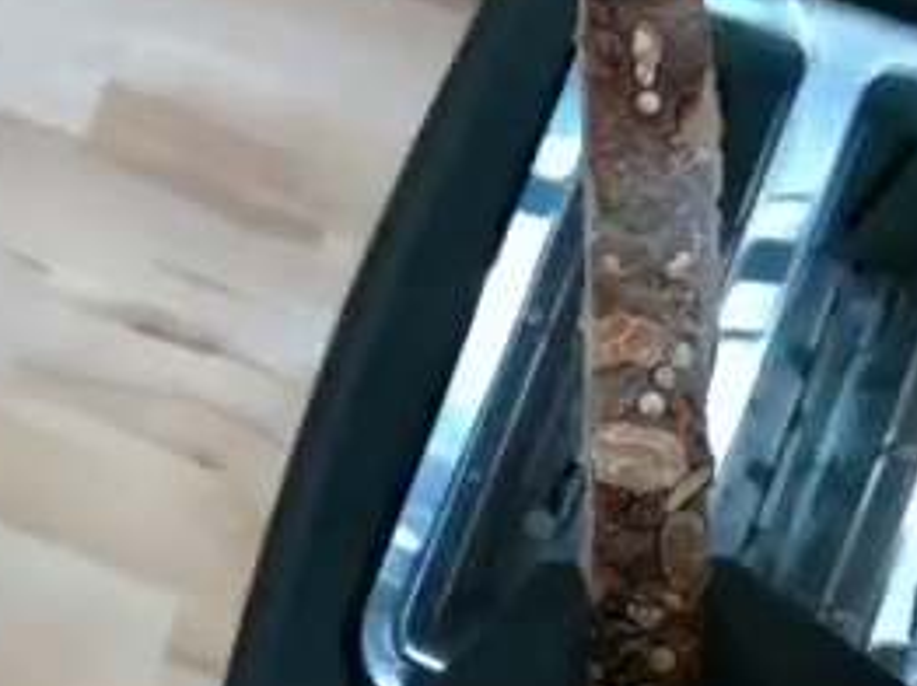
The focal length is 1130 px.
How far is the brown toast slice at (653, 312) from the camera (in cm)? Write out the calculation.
Physical span ≈ 1.1 cm
Endpoints: (585, 313), (715, 312)
Apparent span = √((715 - 585)² + (313 - 312)²) = 130 px
Distance from the camera = focal length × physical span / apparent span = 1130 × 1.1 / 130 = 9.6 cm
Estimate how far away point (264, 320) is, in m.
0.378
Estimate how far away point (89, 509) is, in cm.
38.0
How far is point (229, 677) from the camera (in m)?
0.209
